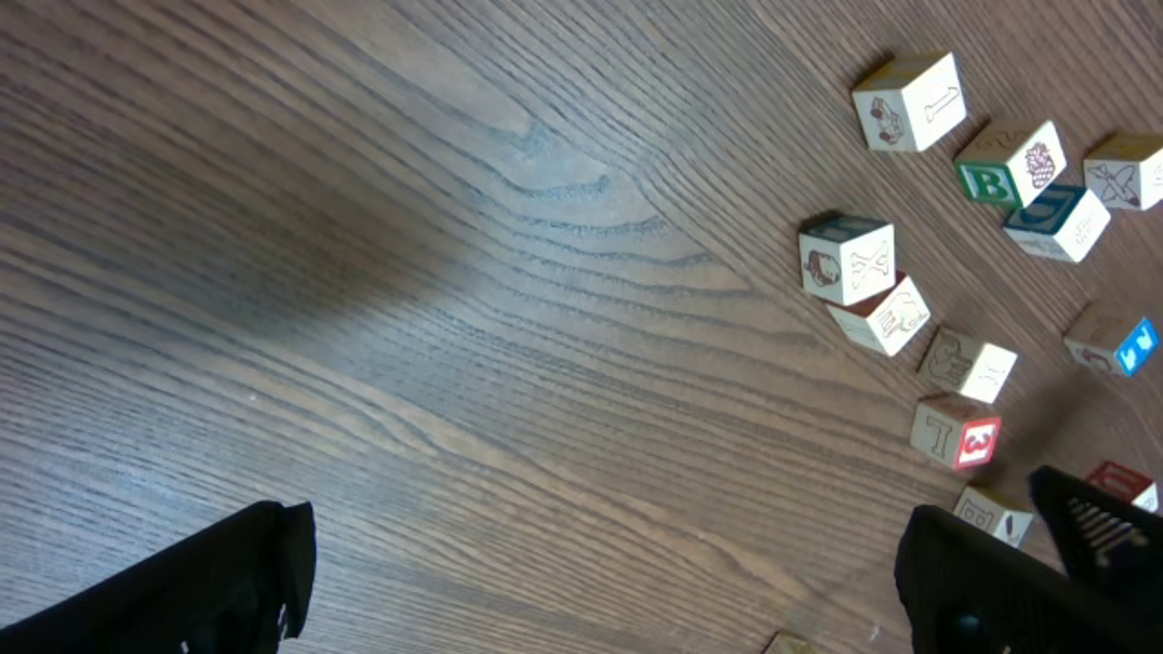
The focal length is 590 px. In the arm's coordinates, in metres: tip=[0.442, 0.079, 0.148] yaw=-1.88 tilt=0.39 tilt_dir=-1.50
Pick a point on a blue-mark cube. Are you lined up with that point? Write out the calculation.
Blue-mark cube: pixel (1113, 336)
Spot straight below the gripper: (441, 296)
Offset right in the image ~ 0.403 m
Offset up in the image ~ -0.053 m
Image right, in the arm's axes = (cos(yaw), sin(yaw)) = (cos(-1.88), sin(-1.88)) = (-0.304, -0.953)
Image up, in the arm's axes = (-sin(yaw), cos(yaw)) = (0.953, -0.304)
Move = offset right * image right + offset up * image up = 0.403 * (-0.304, -0.953) + (-0.053) * (0.953, -0.304) = (-0.173, -0.368) m
Goal = tip + move = (0.442, 0.079) + (-0.173, -0.368) = (0.269, -0.289) m
Distance to move = sqrt((-0.173)**2 + (-0.368)**2) = 0.407 m
Lined up (within 0.02 m)? 0.407 >= 0.02, so no
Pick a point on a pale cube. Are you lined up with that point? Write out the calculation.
Pale cube: pixel (911, 97)
Spot straight below the gripper: (441, 296)
Offset right in the image ~ 0.196 m
Offset up in the image ~ 0.079 m
Image right, in the arm's axes = (cos(yaw), sin(yaw)) = (cos(-1.88), sin(-1.88)) = (-0.304, -0.953)
Image up, in the arm's axes = (-sin(yaw), cos(yaw)) = (0.953, -0.304)
Move = offset right * image right + offset up * image up = 0.196 * (-0.304, -0.953) + 0.079 * (0.953, -0.304) = (0.016, -0.211) m
Goal = tip + move = (0.442, 0.079) + (0.016, -0.211) = (0.458, -0.132) m
Distance to move = sqrt(0.016**2 + (-0.211)**2) = 0.212 m
Lined up (within 0.02 m)? 0.212 >= 0.02, so no
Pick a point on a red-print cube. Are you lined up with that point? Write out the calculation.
Red-print cube: pixel (954, 426)
Spot straight below the gripper: (441, 296)
Offset right in the image ~ 0.277 m
Offset up in the image ~ -0.092 m
Image right, in the arm's axes = (cos(yaw), sin(yaw)) = (cos(-1.88), sin(-1.88)) = (-0.304, -0.953)
Image up, in the arm's axes = (-sin(yaw), cos(yaw)) = (0.953, -0.304)
Move = offset right * image right + offset up * image up = 0.277 * (-0.304, -0.953) + (-0.092) * (0.953, -0.304) = (-0.172, -0.236) m
Goal = tip + move = (0.442, 0.079) + (-0.172, -0.236) = (0.270, -0.157) m
Distance to move = sqrt((-0.172)**2 + (-0.236)**2) = 0.292 m
Lined up (within 0.02 m)? 0.292 >= 0.02, so no
